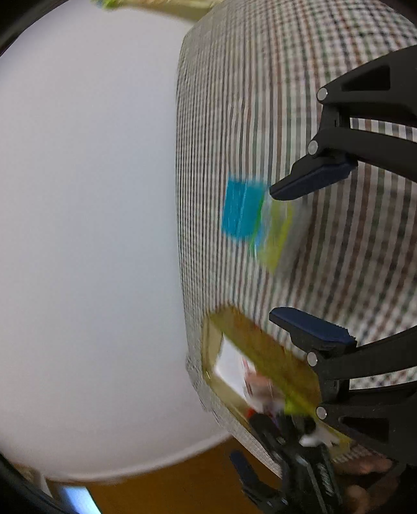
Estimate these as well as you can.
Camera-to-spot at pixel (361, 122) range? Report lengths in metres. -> ~0.106 m
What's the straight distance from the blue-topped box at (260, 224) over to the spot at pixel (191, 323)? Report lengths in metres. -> ~0.414 m
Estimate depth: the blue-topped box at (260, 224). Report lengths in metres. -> ~0.206 m
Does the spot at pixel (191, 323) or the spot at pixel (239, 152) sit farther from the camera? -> the spot at pixel (191, 323)
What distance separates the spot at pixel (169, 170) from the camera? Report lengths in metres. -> ~0.418 m
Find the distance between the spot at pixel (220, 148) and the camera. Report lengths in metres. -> ~0.285 m
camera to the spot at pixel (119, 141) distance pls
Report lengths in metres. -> ~0.338 m
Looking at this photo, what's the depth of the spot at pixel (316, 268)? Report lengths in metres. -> ~0.189 m
